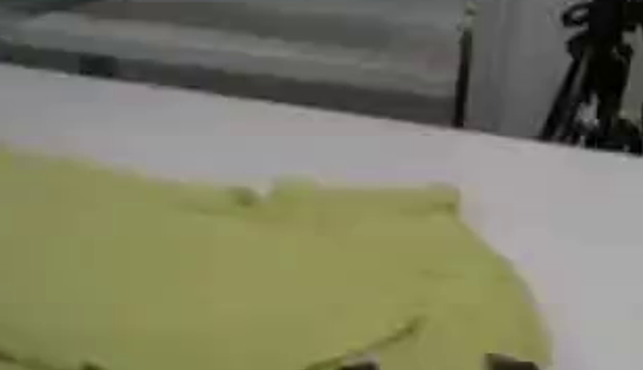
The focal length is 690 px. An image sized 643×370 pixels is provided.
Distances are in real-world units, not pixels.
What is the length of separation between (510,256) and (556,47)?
3.885ft

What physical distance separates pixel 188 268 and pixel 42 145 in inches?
10.91

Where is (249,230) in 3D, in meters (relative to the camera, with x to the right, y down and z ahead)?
(-0.050, 0.034, 0.509)

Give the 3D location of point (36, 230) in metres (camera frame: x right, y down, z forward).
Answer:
(-0.194, 0.033, 0.507)

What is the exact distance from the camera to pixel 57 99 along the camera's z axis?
79.4 cm

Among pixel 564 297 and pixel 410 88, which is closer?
pixel 564 297

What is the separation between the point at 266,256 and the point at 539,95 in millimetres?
1259

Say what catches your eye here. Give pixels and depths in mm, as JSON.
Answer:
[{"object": "shirt", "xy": [99, 276], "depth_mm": 450}]

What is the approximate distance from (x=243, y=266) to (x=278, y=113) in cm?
32.7

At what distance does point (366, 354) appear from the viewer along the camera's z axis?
1.241ft

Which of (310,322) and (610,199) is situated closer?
(310,322)

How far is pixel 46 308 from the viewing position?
1.370ft

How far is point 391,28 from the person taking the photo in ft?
4.886

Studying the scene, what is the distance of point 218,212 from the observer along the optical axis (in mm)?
548

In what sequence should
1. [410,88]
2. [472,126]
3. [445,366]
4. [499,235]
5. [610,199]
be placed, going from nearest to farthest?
[445,366] < [499,235] < [610,199] < [410,88] < [472,126]

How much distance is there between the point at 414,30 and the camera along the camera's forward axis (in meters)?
1.478

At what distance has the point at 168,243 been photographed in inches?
19.39

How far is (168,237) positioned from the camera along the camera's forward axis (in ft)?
1.648
